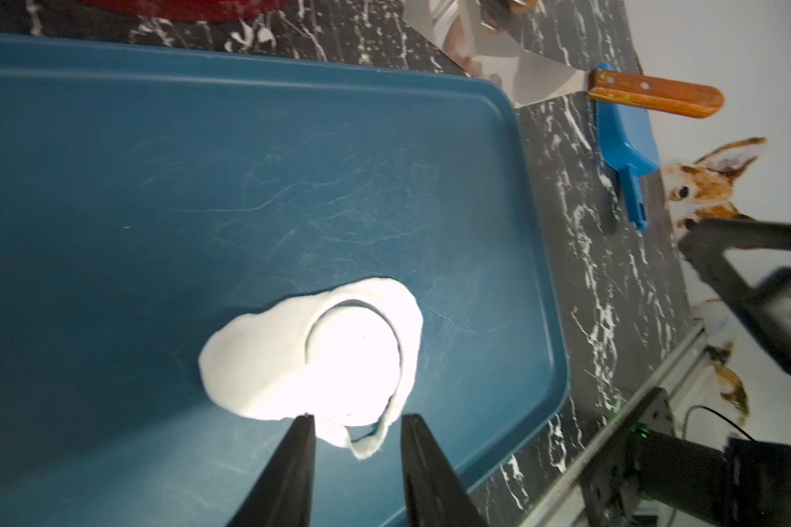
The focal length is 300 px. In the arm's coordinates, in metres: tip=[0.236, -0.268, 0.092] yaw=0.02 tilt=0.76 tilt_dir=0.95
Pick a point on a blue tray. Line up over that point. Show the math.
Blue tray: at (166, 188)
Going straight down, the gripper lands at: (295, 379)
Error right in the image ≈ -0.061 m
Error up in the image ≈ 0.087 m
Image right, in the arm's axes = (cos(yaw), sin(yaw)) = (cos(0.02), sin(0.02)) = (1.000, 0.020)
Image up, in the arm's axes = (-sin(yaw), cos(yaw)) = (-0.020, 1.000)
Move = error right × image right + error up × image up = -0.061 × (1.000, 0.020) + 0.087 × (-0.020, 1.000) = (-0.063, 0.086) m
Target = tip + move = (0.236, -0.268) + (-0.063, 0.086) = (0.173, -0.182) m
Length of the move = √((-0.063)² + 0.086²) = 0.107 m
Already lined up (within 0.02 m)? 0.107 ≥ 0.02, so no
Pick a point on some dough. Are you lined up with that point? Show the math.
Dough: at (321, 357)
Going straight down, the gripper lands at: (295, 379)
Error right in the image ≈ 0.015 m
Error up in the image ≈ 0.009 m
Image right, in the arm's axes = (cos(yaw), sin(yaw)) = (cos(0.02), sin(0.02)) = (1.000, 0.020)
Image up, in the arm's axes = (-sin(yaw), cos(yaw)) = (-0.020, 1.000)
Move = error right × image right + error up × image up = 0.015 × (1.000, 0.020) + 0.009 × (-0.020, 1.000) = (0.015, 0.009) m
Target = tip + move = (0.236, -0.268) + (0.015, 0.009) = (0.251, -0.259) m
Length of the move = √(0.015² + 0.009²) = 0.017 m
Lined up (within 0.02 m)? 0.017 < 0.02, so yes
